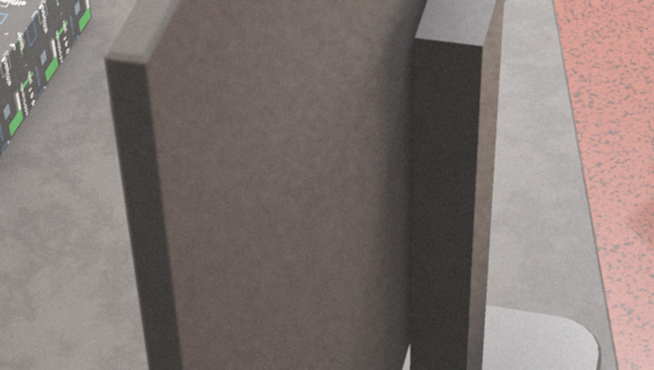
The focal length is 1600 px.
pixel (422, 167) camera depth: 622 mm
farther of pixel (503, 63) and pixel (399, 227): pixel (503, 63)
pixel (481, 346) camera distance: 748 mm
